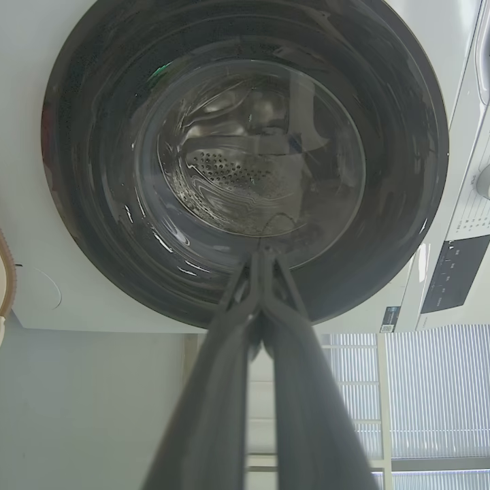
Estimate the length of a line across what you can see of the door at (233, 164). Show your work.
Physical size ~ 48.9 cm
Edges: (43, 164), (446, 164)
Size in the image = 446 - 43 = 403 px
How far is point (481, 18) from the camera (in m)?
0.342
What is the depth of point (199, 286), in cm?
51.4
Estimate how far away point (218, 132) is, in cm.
46.3
